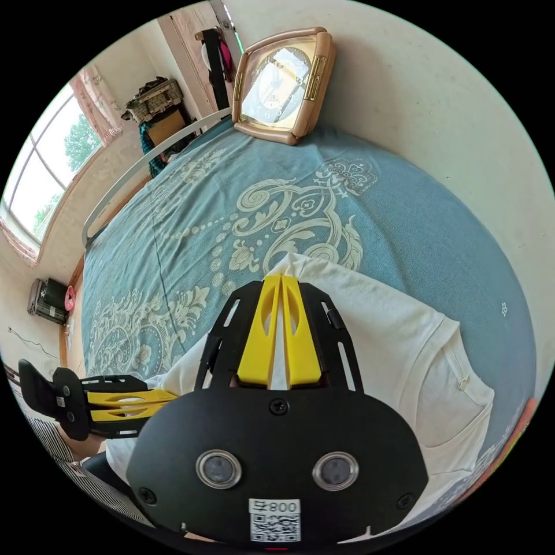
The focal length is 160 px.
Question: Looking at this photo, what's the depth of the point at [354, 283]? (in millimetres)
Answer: 164 mm.

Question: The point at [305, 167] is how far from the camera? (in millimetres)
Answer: 268 mm.

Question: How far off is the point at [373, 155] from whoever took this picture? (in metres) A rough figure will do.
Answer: 0.25 m.

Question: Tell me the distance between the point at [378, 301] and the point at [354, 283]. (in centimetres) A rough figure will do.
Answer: 3 cm.

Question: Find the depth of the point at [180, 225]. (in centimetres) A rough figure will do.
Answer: 27 cm.

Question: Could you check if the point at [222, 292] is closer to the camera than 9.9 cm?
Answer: Nope.

